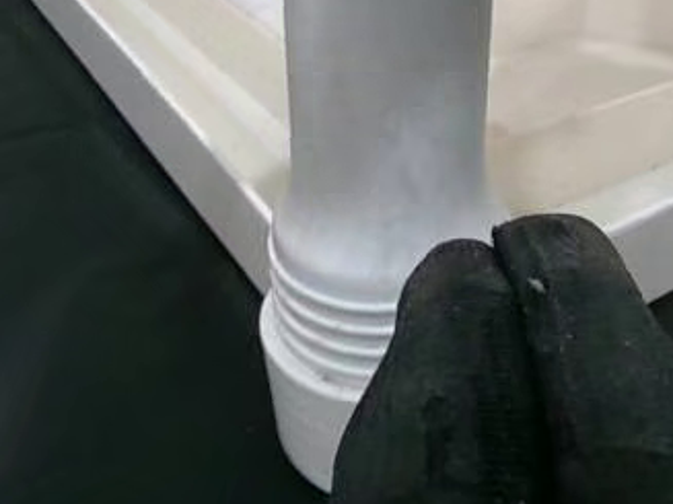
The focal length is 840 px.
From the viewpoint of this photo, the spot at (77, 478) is 20 centimetres away.
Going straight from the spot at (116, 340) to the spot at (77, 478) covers 4 centimetres.
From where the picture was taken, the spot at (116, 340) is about 24 centimetres away.
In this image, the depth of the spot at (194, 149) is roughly 25 centimetres.
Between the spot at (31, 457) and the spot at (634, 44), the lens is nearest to the spot at (31, 457).
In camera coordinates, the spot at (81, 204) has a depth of 29 centimetres.
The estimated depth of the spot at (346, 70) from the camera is 13 centimetres.
